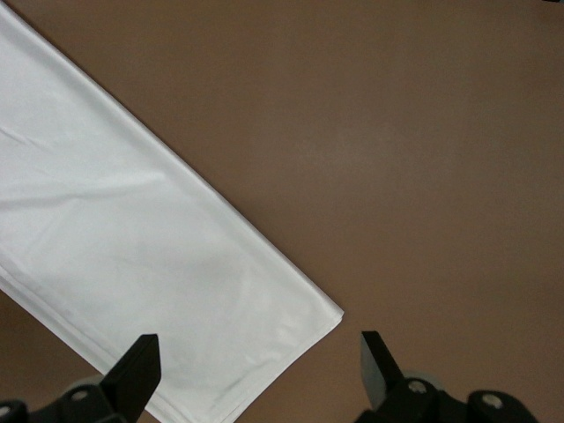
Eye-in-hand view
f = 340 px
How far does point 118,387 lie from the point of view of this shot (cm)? 11 cm
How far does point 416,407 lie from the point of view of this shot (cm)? 9 cm
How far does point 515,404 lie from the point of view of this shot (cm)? 9 cm
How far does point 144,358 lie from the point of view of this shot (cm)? 13 cm
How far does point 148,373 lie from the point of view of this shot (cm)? 14 cm
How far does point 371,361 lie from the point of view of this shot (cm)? 13 cm
